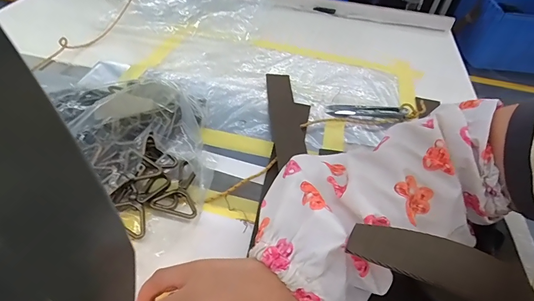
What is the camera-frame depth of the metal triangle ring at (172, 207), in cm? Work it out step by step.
Opposite edges: (150, 201), (197, 214)
Physical size across the line of sight ≈ 4.4 cm
Size in the image = √((197 - 150)² + (214 - 201)²) = 49 px
Focal length ≈ 330 px
Depth = focal length · physical size / size in the image = 330 · 4.4 / 49 = 29.6 cm
